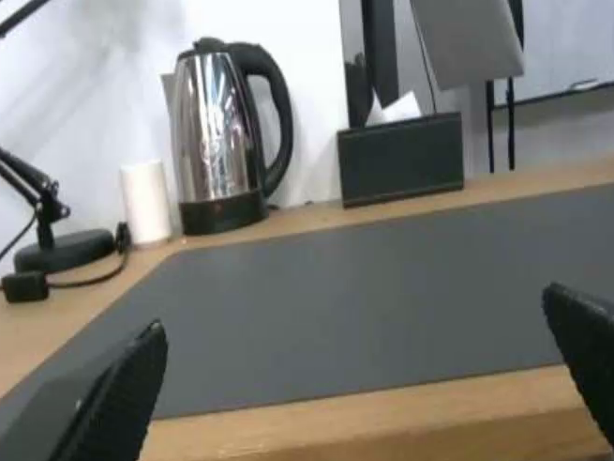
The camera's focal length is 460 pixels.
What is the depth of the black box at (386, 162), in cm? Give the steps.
Actual size ≈ 19.7 cm
Edges: (341, 170), (462, 149)
Size in pixels = √((462 - 341)² + (170 - 149)²) = 123 px
Depth = focal length · actual size / size in pixels = 460 · 19.7 / 123 = 73.7 cm
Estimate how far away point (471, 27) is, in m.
1.74
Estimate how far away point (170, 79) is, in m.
0.74
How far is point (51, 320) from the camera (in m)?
0.45
